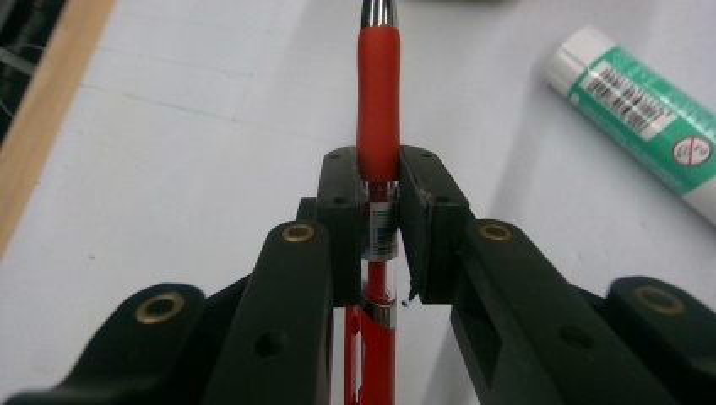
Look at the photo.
Which is the more distant of the sheet at (186, 169) and the pen at (377, 108)? Answer: The sheet.
How far off is the pen at (377, 108) from the sheet at (186, 169)? Answer: 17.4cm.
Could you estimate how far the point at (657, 326) is from the camera? Answer: 5.4cm.
Could you estimate how far the point at (343, 235) is from the camera? Answer: 7.7cm.
Is the point at (487, 350) nearer the camera than the point at (120, 203) is? Answer: Yes.
Identify whichever of the point at (48, 120) and the point at (482, 243) lies farther from the camera. Answer: The point at (48, 120).
Less than 3cm between the lens and the point at (298, 252)? Answer: No.
How far is the point at (343, 235) to the point at (120, 203)? Answer: 21.9cm.
